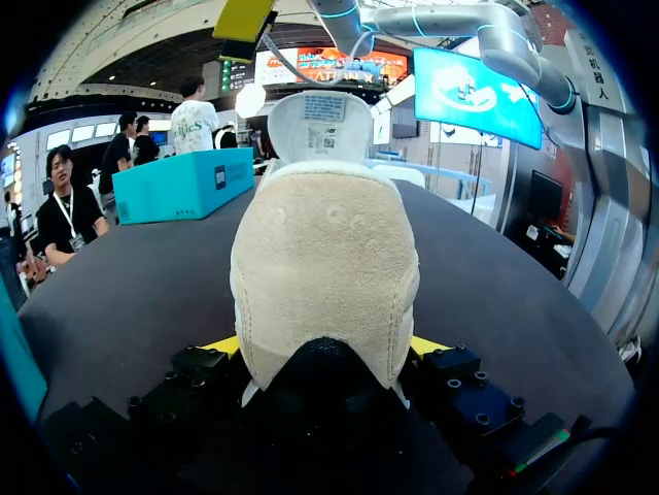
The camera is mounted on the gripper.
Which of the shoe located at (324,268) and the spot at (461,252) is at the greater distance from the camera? spot at (461,252)
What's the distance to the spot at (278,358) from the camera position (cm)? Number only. 7.2
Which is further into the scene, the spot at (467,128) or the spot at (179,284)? spot at (467,128)
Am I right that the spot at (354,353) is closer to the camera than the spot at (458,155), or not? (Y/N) Y
